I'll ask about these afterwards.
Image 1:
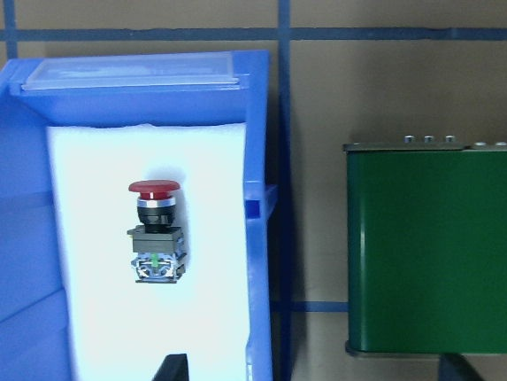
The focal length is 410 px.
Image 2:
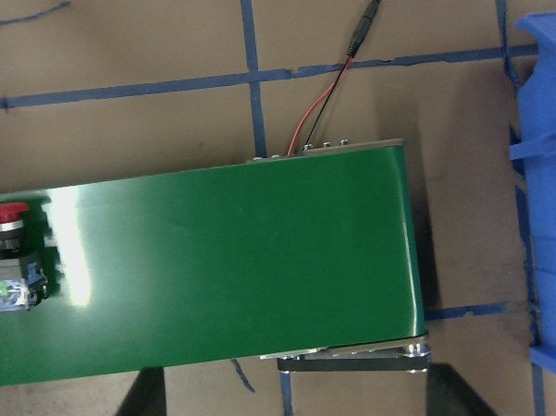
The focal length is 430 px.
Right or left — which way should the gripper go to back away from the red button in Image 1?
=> Right.
